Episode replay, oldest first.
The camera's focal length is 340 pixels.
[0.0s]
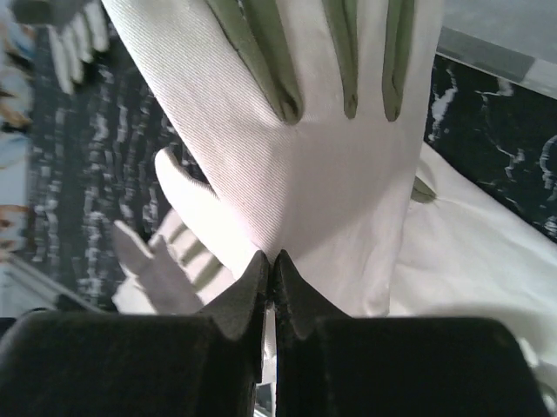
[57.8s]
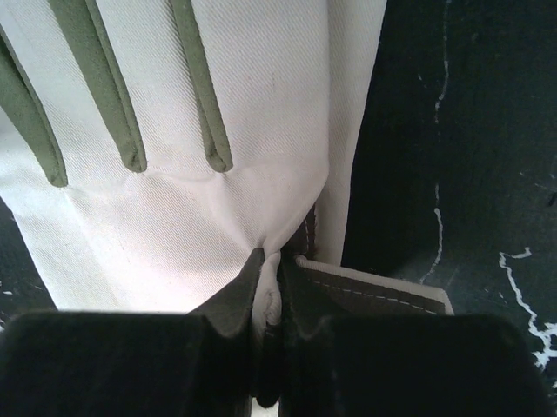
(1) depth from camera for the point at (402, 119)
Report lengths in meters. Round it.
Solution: 0.12 m
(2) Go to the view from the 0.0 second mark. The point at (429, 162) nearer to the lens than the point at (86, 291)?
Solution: Yes
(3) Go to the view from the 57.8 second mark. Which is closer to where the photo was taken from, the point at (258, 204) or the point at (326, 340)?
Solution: The point at (326, 340)
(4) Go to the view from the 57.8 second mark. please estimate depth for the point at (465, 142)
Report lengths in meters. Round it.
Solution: 0.12 m
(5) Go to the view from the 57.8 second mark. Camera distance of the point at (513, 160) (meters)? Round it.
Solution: 0.12 m
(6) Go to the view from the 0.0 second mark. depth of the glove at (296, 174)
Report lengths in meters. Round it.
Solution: 0.12 m
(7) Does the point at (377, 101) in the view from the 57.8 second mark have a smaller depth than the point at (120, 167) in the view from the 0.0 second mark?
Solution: Yes
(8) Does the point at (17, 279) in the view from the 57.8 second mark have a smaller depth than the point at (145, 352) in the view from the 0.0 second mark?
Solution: No
